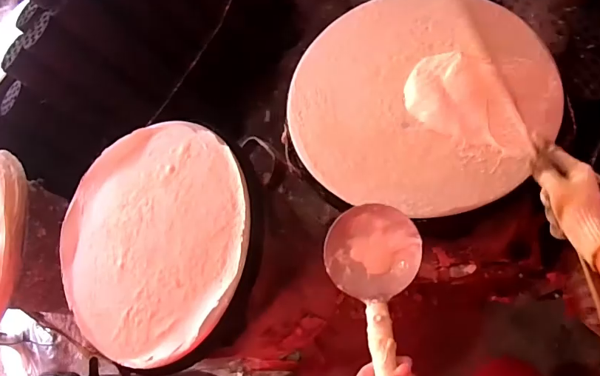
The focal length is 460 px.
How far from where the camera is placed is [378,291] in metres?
0.450

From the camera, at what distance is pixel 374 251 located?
1.514 ft

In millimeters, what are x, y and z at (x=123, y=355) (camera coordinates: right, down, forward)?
(-286, 235, 634)

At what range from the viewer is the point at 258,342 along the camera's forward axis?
0.765 m

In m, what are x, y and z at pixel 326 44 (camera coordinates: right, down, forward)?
(0.031, -0.223, 0.686)

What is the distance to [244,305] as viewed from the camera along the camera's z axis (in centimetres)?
62.3

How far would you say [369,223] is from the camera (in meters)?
0.460

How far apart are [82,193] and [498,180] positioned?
0.691 meters

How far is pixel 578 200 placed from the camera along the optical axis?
1.335 feet

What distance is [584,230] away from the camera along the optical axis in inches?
15.34

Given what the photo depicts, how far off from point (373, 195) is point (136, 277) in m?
0.375

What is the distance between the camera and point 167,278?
25.11 inches

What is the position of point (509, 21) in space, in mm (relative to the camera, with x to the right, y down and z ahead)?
(288, -259, 594)

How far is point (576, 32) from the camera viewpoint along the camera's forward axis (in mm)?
660
